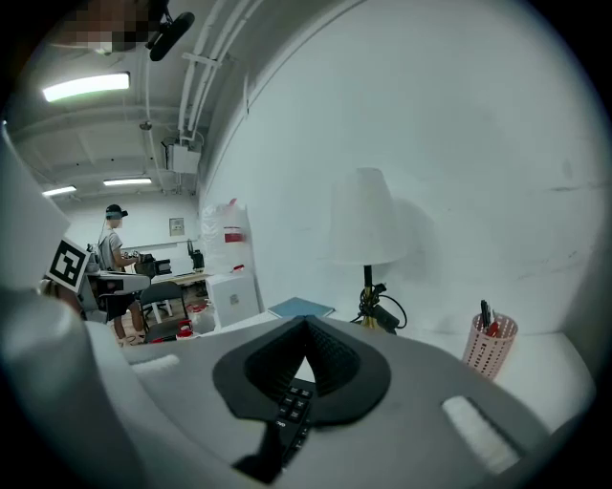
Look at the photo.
- What's the distance from my viewpoint to the spot at pixel [263, 138]?
a) 0.75 meters b) 0.41 meters
- a
- Give me the depth of the spot at pixel [200, 229].
a) 2.63 meters b) 3.98 meters
- b
- How far from the spot at pixel [263, 138] is the spot at pixel [173, 231]?
a) 11.05 meters b) 7.45 meters c) 5.02 meters
- c
- What's the camera depth reading for the spot at pixel [189, 273]?
a) 0.59 meters b) 1.02 meters c) 1.74 meters
- c
- Checking: how far is the spot at pixel [229, 149] from my camera right now?
a) 0.85 meters b) 1.28 meters
- b
